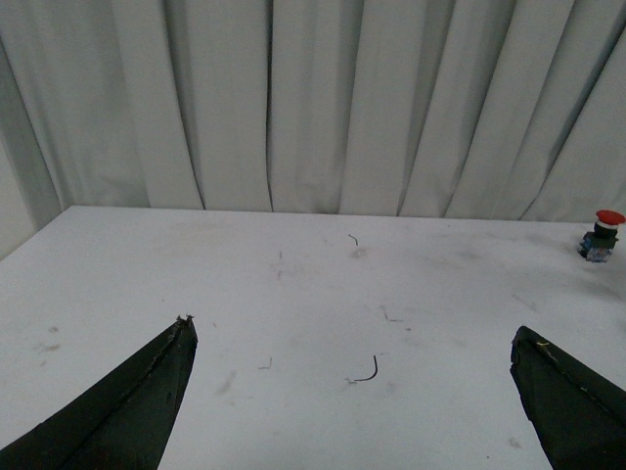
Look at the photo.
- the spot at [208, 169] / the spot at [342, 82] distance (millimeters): 252
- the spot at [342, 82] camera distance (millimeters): 551
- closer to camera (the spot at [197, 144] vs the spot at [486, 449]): spot at [486, 449]
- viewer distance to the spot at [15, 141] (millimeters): 564
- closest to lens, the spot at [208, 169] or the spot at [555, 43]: spot at [555, 43]
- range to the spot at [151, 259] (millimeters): 558
